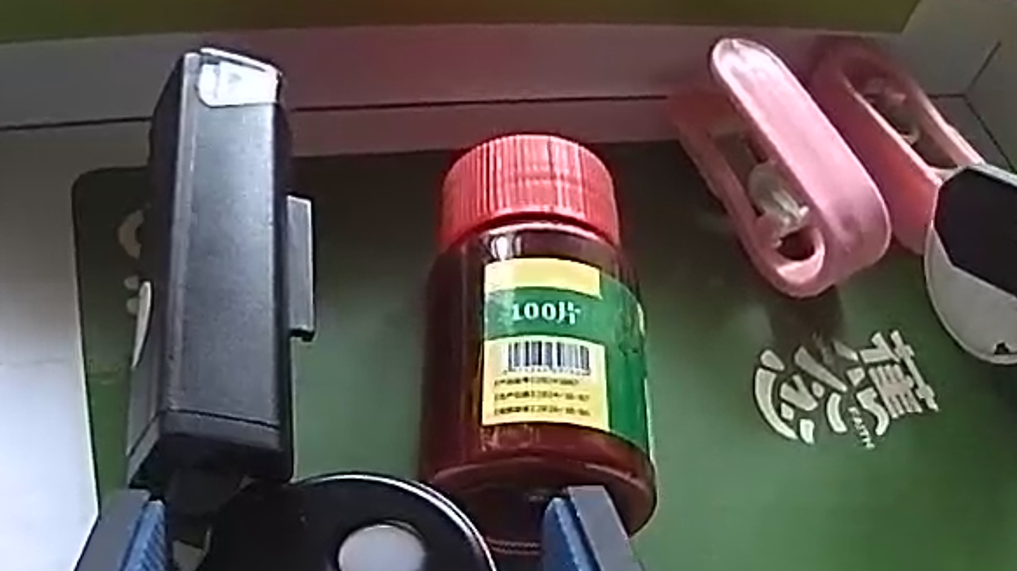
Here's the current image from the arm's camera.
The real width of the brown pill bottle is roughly 2.8 centimetres.
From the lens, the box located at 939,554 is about 15.6 centimetres away.
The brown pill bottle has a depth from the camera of 12.8 centimetres.
